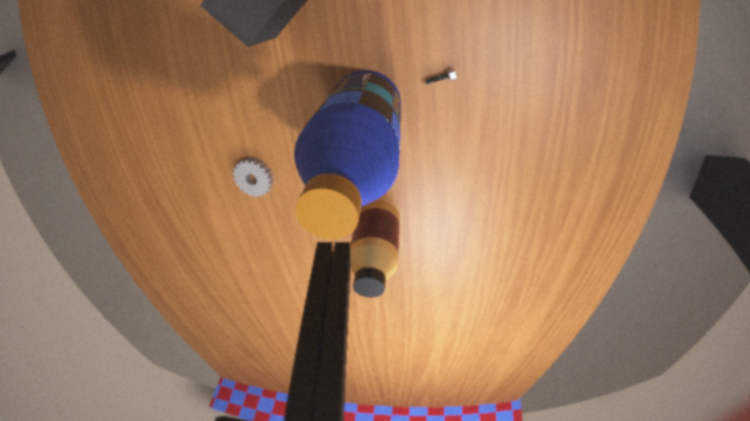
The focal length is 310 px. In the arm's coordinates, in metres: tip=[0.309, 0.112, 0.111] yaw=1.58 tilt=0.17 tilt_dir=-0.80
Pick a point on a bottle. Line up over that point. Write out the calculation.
Bottle: pixel (348, 153)
Spot straight below the gripper: (362, 152)
Error right in the picture: about -0.007 m
Error up in the picture: about 0.000 m
Picture right, in the arm's axes = (cos(yaw), sin(yaw)) = (cos(1.58), sin(1.58)) = (-0.009, 1.000)
Picture up, in the arm's axes = (-sin(yaw), cos(yaw)) = (-1.000, -0.009)
Move = error right * picture right + error up * picture up = -0.007 * (-0.009, 1.000) + 0.000 * (-1.000, -0.009) = (0.000, -0.007) m
Goal = tip + move = (0.309, 0.112) + (0.000, -0.007) = (0.309, 0.105) m
Distance to move = sqrt(0.000^2 + (-0.007)^2) = 0.007 m
Lined up before moving (within 0.02 m)? 0.007 < 0.02, so yes
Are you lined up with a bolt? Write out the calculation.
Bolt: pixel (446, 76)
Spot straight below the gripper: (362, 152)
Error right in the picture: about 0.059 m
Error up in the picture: about 0.013 m
Picture right, in the arm's axes = (cos(yaw), sin(yaw)) = (cos(1.58), sin(1.58)) = (-0.009, 1.000)
Picture up, in the arm's axes = (-sin(yaw), cos(yaw)) = (-1.000, -0.009)
Move = error right * picture right + error up * picture up = 0.059 * (-0.009, 1.000) + 0.013 * (-1.000, -0.009) = (-0.014, 0.059) m
Goal = tip + move = (0.309, 0.112) + (-0.014, 0.059) = (0.295, 0.171) m
Distance to move = sqrt((-0.014)^2 + 0.059^2) = 0.061 m
Lined up (within 0.02 m)? 0.061 >= 0.02, so no
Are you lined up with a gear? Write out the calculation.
Gear: pixel (246, 179)
Spot straight below the gripper: (362, 152)
Error right in the picture: about -0.153 m
Error up in the picture: about -0.107 m
Picture right, in the arm's axes = (cos(yaw), sin(yaw)) = (cos(1.58), sin(1.58)) = (-0.009, 1.000)
Picture up, in the arm's axes = (-sin(yaw), cos(yaw)) = (-1.000, -0.009)
Move = error right * picture right + error up * picture up = -0.153 * (-0.009, 1.000) + (-0.107) * (-1.000, -0.009) = (0.108, -0.152) m
Goal = tip + move = (0.309, 0.112) + (0.108, -0.152) = (0.417, -0.040) m
Distance to move = sqrt(0.108^2 + (-0.152)^2) = 0.186 m
Lined up (within 0.02 m)? 0.186 >= 0.02, so no
